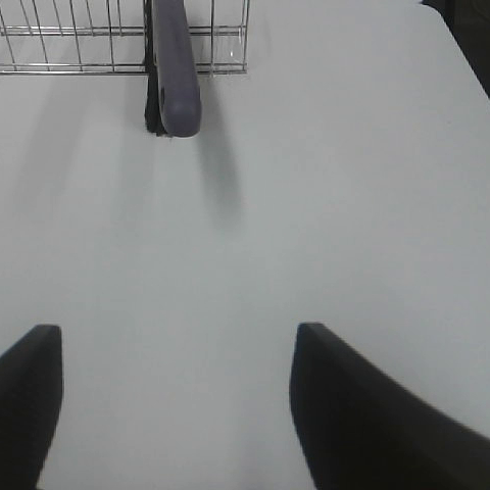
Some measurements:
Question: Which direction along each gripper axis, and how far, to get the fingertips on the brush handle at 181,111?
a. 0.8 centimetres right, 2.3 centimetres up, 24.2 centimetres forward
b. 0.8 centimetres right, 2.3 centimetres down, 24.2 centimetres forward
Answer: a

